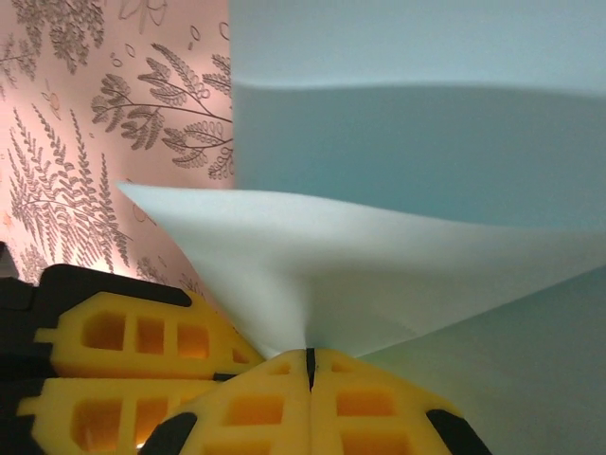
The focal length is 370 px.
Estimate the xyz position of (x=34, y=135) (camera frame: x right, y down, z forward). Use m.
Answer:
(-0.142, -0.048, 0.192)

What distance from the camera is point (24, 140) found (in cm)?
20.4

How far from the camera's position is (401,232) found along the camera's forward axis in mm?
74

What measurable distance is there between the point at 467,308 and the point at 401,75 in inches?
1.86

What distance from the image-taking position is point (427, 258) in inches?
2.88

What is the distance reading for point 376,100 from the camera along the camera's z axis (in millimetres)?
74

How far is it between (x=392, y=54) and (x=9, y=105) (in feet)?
0.74

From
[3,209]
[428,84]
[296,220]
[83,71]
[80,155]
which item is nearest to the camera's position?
[428,84]

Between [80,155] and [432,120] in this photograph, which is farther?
[80,155]

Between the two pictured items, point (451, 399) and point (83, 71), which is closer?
point (451, 399)

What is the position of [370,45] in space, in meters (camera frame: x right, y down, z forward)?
(0.013, -0.035, 0.072)

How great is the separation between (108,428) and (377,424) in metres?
0.06

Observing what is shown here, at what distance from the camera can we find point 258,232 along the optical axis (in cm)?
9.9

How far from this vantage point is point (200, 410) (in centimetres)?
6.3

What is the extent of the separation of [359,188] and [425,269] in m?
0.02

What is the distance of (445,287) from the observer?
74 mm

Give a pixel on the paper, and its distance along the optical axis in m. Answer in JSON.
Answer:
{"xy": [398, 161], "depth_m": 0.075}

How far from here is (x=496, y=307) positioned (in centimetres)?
7.0
